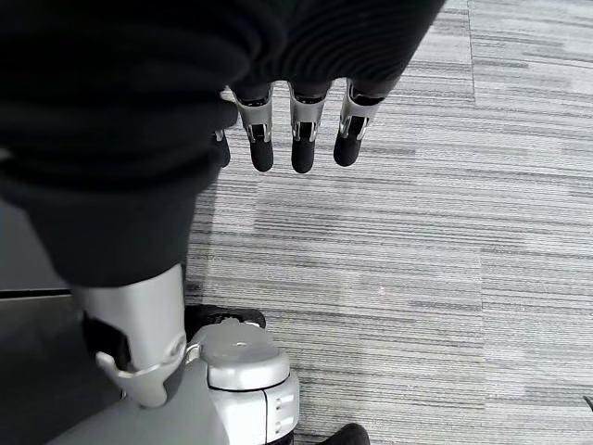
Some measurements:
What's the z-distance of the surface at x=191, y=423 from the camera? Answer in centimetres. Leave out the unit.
15.9
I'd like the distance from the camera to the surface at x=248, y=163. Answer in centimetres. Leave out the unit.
62.0
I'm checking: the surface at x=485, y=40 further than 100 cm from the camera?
no
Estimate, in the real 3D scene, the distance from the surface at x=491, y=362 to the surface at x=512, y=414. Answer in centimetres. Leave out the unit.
9.8
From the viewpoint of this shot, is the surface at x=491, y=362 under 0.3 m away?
no
